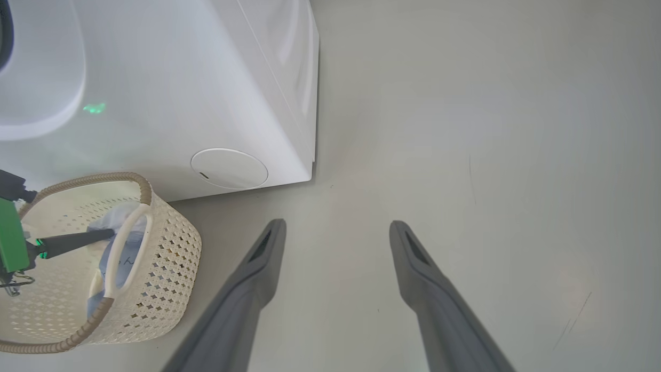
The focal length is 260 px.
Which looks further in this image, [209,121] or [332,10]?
[332,10]

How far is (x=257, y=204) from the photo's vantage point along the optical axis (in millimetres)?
444

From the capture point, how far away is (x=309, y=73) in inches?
18.61

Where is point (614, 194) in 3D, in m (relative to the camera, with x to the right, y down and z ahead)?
(0.354, 0.011, 0.309)

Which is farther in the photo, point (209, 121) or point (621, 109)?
point (621, 109)

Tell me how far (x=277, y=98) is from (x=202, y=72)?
0.085m

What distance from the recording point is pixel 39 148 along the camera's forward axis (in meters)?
0.328

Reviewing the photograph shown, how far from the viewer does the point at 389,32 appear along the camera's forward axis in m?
0.576

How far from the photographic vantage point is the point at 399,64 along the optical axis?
20.40 inches

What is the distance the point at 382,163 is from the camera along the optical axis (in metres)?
0.418

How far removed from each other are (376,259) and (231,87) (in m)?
0.268

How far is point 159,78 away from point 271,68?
0.113 meters

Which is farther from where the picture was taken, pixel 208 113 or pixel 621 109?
pixel 621 109

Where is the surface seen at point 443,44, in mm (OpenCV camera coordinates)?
(225, -281, 511)

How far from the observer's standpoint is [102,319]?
24.9 cm

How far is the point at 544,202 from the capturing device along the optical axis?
1.075 feet

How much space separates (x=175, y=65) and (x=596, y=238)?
489mm

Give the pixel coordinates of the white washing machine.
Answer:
(175, 72)
